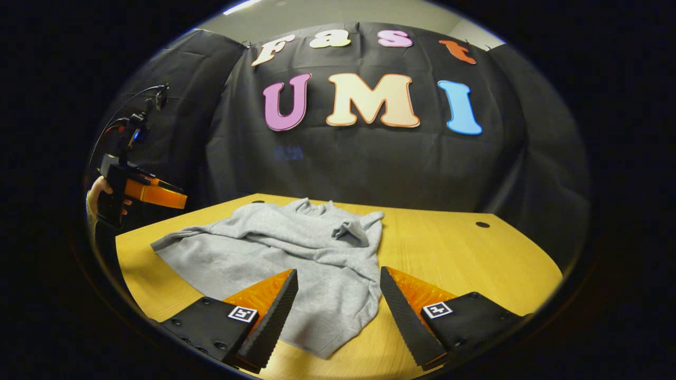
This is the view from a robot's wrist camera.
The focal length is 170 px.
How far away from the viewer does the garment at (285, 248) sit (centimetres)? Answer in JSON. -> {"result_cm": 28.2}
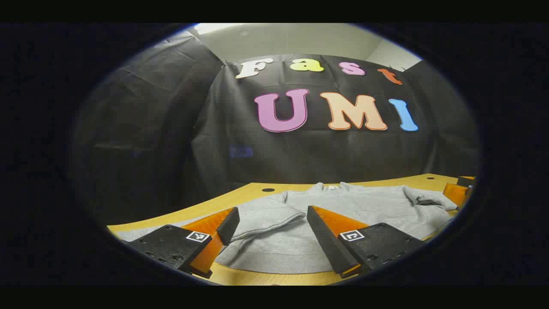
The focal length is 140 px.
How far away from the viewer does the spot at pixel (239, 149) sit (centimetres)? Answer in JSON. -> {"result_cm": 79.3}
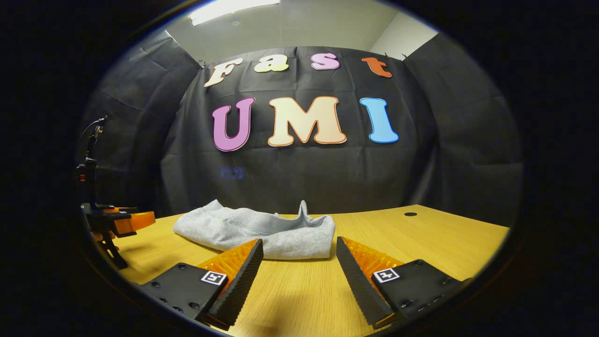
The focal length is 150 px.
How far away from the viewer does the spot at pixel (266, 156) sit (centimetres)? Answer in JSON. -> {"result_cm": 69.7}
